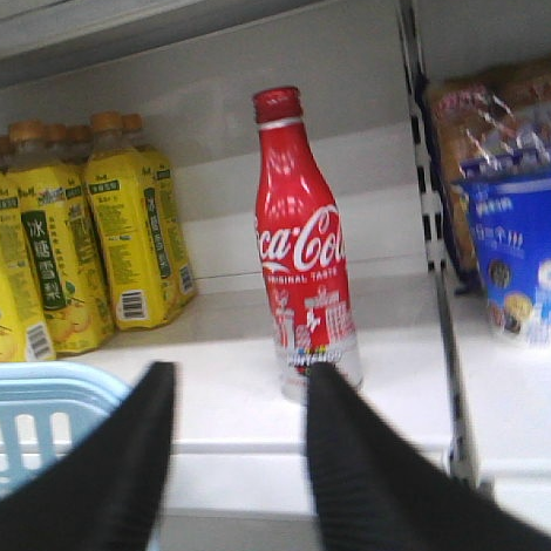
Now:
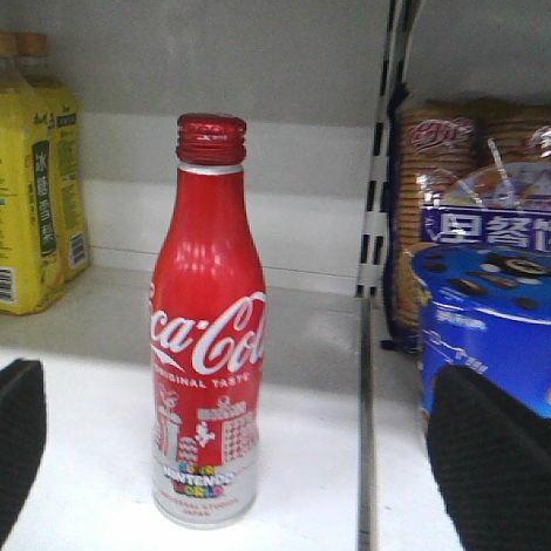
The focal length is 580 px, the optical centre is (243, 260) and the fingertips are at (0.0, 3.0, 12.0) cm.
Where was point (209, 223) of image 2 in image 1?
[286, 159]
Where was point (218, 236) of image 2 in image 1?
[294, 167]
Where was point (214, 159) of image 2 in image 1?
[281, 114]
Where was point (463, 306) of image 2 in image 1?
[492, 191]
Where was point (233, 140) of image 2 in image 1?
[292, 100]
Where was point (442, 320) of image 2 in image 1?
[481, 213]
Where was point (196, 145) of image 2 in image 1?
[267, 108]
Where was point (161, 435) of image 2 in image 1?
[281, 333]
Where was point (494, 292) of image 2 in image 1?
[514, 175]
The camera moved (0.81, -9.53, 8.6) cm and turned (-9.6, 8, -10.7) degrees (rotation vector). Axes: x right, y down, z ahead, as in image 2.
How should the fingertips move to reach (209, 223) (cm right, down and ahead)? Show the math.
Match in image 1: (286, 159)
Lens distortion: small
With the camera's turn undone = (286, 159) rotated by (9.6, -8, 10.7) degrees = (233, 58)
Parallax in y = 58 − 223 = -165 px
Pixels from centre = 58 − 260 = -202 px
Depth = (focal length × move down − pixels from centre × move ahead) ÷ parallax = (580 × (-9.53) − (-202) × 8.6) ÷ (-165) = (-5527.4 − (-1737.2)) ÷ (-165) = -3790.2 ÷ (-165) = 23.0 cm
Right of the camera = (x − centre x) × depth ÷ focal length = (209 − 243) × 23.0 ÷ 580 = -1.3 cm
Down from the camera = (y − centre y) × depth ÷ focal length = (223 − 260) × 23.0 ÷ 580 = -1.5 cm
Offset = (right, down, depth) − fingertips = (-1.3, -1.5, 23.0) − (0.0, 3.0, 12.0) = (-1.3, -4.5, 11.0) cm
Would closing now pinch that exact spot? no
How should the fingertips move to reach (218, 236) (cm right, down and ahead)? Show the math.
Match in image 1: (294, 167)
Lens distortion: small
With the camera's turn undone = (294, 167) rotated by (9.6, -8, 10.7) degrees = (240, 69)
Parallax in y = 69 − 236 = -167 px
Pixels from centre = 69 − 260 = -191 px
Depth = (focal length × move down − pixels from centre × move ahead) ÷ parallax = (580 × (-9.53) − (-191) × 8.6) ÷ (-167) = (-5527.4 − (-1642.6)) ÷ (-167) = -3884.8 ÷ (-167) = 23.3 cm
Right of the camera = (x − centre x) × depth ÷ focal length = (218 − 243) × 23.3 ÷ 580 = -1.0 cm
Down from the camera = (y − centre y) × depth ÷ focal length = (236 − 260) × 23.3 ÷ 580 = -1.0 cm
Offset = (right, down, depth) − fingertips = (-1.0, -1.0, 23.3) − (0.0, 3.0, 12.0) = (-1.0, -4.0, 11.3) cm
Would closing now pinch that exact spot? no
